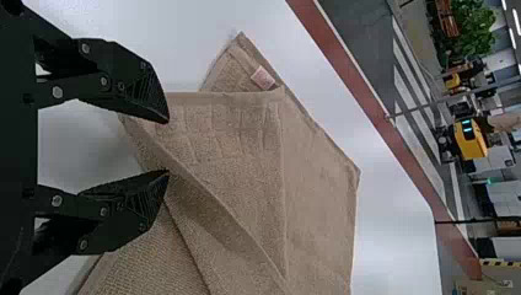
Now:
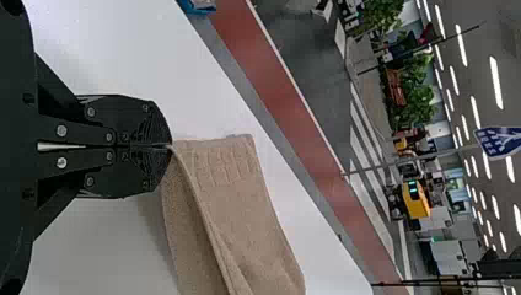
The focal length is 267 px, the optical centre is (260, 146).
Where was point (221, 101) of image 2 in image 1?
[277, 14]
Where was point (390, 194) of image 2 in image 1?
[440, 136]
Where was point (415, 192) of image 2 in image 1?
[470, 131]
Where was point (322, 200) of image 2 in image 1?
hidden
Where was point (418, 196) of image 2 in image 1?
[473, 135]
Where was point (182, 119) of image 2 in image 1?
[246, 29]
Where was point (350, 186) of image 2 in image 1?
[396, 128]
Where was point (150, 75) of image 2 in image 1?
out of view
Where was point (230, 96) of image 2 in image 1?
[284, 10]
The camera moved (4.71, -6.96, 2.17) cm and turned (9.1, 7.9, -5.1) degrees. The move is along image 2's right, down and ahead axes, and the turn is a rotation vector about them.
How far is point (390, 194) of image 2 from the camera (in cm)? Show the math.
Same point in image 1: (440, 136)
Lens distortion: small
With the camera's turn undone = (440, 136) rotated by (-9.1, -7.9, 5.1) degrees = (391, 191)
Parallax in y = 191 - 194 = -3 px, too small to triangulate
Depth by eye: about 579.5 cm
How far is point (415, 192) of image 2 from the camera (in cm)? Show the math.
Same point in image 1: (470, 131)
Lens distortion: small
With the camera's turn undone = (470, 131) rotated by (-9.1, -7.9, 5.1) degrees = (416, 189)
Parallax in y = 189 - 192 = -3 px, too small to triangulate
Depth by eye: about 545.1 cm
